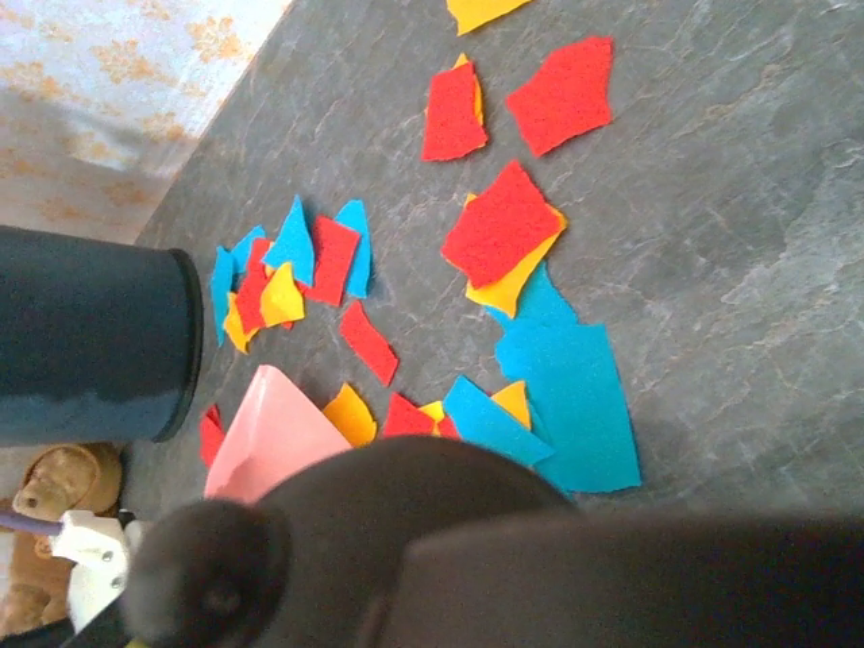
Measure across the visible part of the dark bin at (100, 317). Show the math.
Physical size ≈ 20.5 cm
Edge pixels: (101, 242), (101, 439)
Size in the image = 439 - 242 = 197 px
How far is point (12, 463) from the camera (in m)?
0.731
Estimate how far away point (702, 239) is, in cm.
22.0
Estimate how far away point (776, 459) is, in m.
0.194
